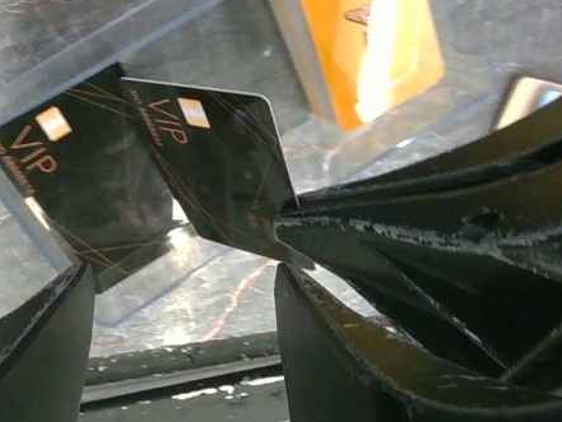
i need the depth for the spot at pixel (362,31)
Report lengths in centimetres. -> around 24.3 cm
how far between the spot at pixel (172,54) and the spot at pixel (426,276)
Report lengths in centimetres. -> around 15.3 cm
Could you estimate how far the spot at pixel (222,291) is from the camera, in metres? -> around 0.310 m
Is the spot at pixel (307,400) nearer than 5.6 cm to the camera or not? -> nope
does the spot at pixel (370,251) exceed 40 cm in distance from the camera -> nope
